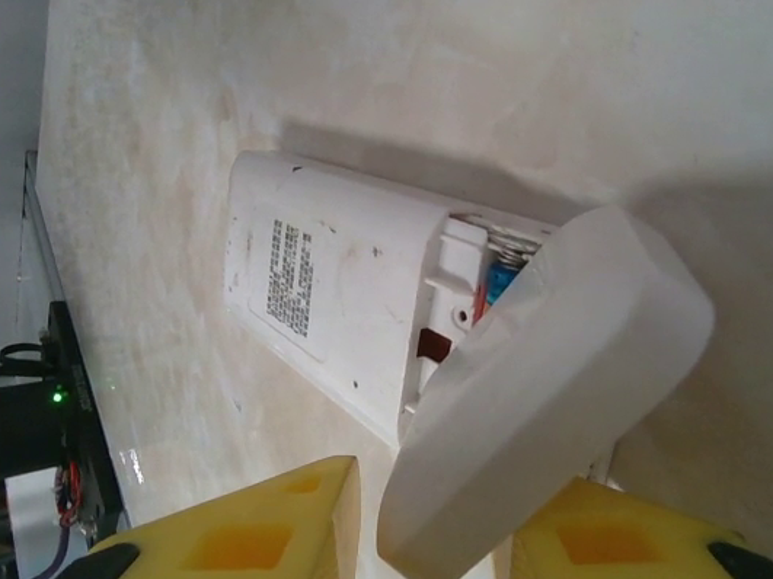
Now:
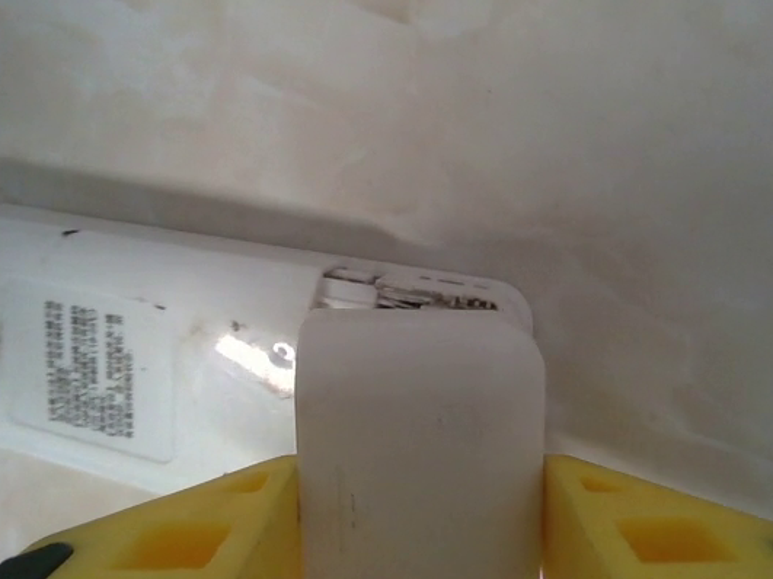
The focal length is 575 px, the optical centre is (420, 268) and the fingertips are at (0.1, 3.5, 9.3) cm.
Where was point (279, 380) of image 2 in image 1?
[398, 306]
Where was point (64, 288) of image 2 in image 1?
[285, 210]
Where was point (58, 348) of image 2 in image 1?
[277, 257]
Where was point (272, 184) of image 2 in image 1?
[443, 137]
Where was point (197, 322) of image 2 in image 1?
[352, 245]
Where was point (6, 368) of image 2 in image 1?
[250, 269]
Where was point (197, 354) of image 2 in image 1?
[350, 273]
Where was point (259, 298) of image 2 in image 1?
[396, 231]
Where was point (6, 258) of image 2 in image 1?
[260, 184]
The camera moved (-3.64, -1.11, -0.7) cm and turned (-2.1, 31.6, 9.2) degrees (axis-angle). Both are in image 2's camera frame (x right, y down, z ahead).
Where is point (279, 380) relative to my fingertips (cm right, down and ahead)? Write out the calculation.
In image 1: (398, 306)
Lens distortion: small
With the camera's turn undone = (398, 306) rotated by (2.1, -31.6, -9.2) degrees = (44, 323)
Shift in x = 44 − 279 = -235 px
Pixels from centre = 44 − 420 = -376 px
Depth = (focal length × move right − pixels from centre × move ahead) ÷ shift = (575 × (-3.64) − (-376) × (-0.7)) ÷ (-235) = (-2093 − 263.2) ÷ (-235) = -2356.2 ÷ (-235) = 10.0 cm
Right of the camera = (x − centre x) × depth ÷ focal length = (279 − 420) × 10.0 ÷ 575 = -2.5 cm
Down from the camera = (y − centre y) × depth ÷ focal length = (380 − 268) × 10.0 ÷ 575 = 1.9 cm
From the fingertips = (right, down, depth) − fingertips = (-2.5, 1.9, 10.0) − (0.1, 3.5, 9.3) = (-2.6, -1.6, 0.7) cm
Between the fingers? maybe
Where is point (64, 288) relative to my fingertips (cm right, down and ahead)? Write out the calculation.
In image 1: (285, 210)
Lens distortion: small
With the camera's turn undone = (285, 210) rotated by (2.1, -31.6, -9.2) degrees = (-166, 226)
Shift in x = -166 − 64 = -230 px
Pixels from centre = -166 − 420 = -586 px
Depth = (focal length × move right − pixels from centre × move ahead) ÷ shift = (575 × (-3.64) − (-586) × (-0.7)) ÷ (-230) = (-2093 − 410.2) ÷ (-230) = -2503.2 ÷ (-230) = 10.9 cm
Right of the camera = (x − centre x) × depth ÷ focal length = (64 − 420) × 10.9 ÷ 575 = -6.7 cm
Down from the camera = (y − centre y) × depth ÷ focal length = (288 − 268) × 10.9 ÷ 575 = 0.4 cm
From the fingertips = (right, down, depth) − fingertips = (-6.7, 0.4, 10.9) − (0.1, 3.5, 9.3) = (-6.8, -3.1, 1.6) cm
Between the fingers? no
